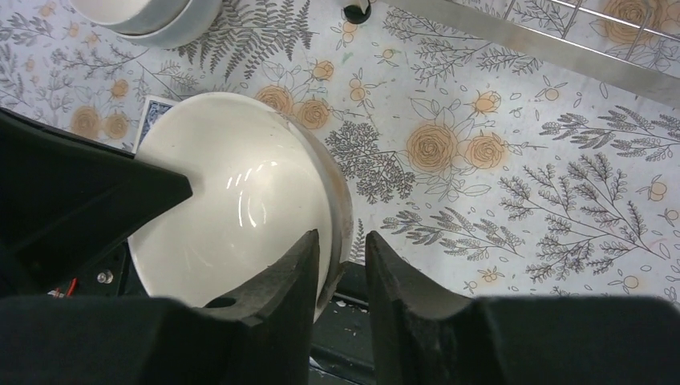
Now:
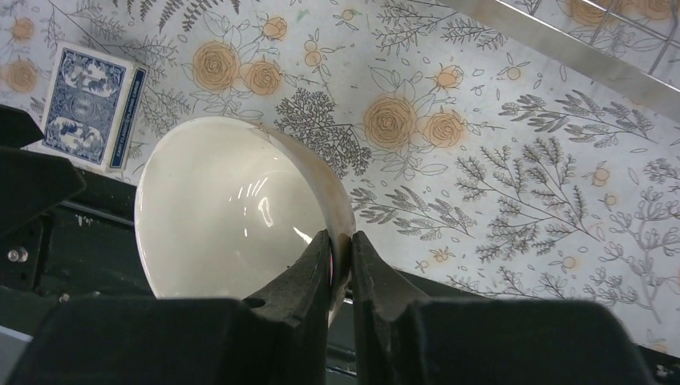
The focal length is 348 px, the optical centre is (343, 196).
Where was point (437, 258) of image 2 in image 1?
[486, 278]
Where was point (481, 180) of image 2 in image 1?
[526, 198]
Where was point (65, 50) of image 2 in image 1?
[151, 102]
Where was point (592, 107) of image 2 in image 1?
[639, 121]
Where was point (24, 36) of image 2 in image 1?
[120, 94]
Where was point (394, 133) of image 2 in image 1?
[436, 157]
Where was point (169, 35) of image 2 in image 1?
[233, 83]
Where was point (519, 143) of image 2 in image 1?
[563, 160]
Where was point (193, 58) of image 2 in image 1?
hidden
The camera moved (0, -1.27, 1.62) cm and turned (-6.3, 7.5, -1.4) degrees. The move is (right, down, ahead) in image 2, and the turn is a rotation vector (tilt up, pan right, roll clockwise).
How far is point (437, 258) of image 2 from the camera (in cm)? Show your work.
In image 1: (486, 278)
Lens distortion: small
Without the rotation = (486, 278) rotated by (6.3, -7.5, 1.4) degrees = (432, 239)
Disparity in y = 239 − 258 = -19 px
Pixels from centre = 239 − 196 = 43 px
Depth = (focal length × move down − pixels from centre × move ahead) / disparity = (348 × (-1.27) − 43 × 1.62) / (-19) = (-441.96 − 69.66) / (-19) = -511.62 / (-19) = 26.9 cm
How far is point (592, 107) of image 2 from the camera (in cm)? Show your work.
In image 1: (639, 121)
Lens distortion: small
Without the rotation = (639, 121) rotated by (6.3, -7.5, 1.4) degrees = (577, 95)
Disparity in x = 577 − 592 = -15 px
Pixels from centre = 577 − 343 = 234 px
Depth = (focal length × move right − pixels from centre × move ahead) / disparity = (348 × 0 − 234 × 1.62) / (-15) = (0 − 379.08) / (-15) = -379.08 / (-15) = 25.3 cm
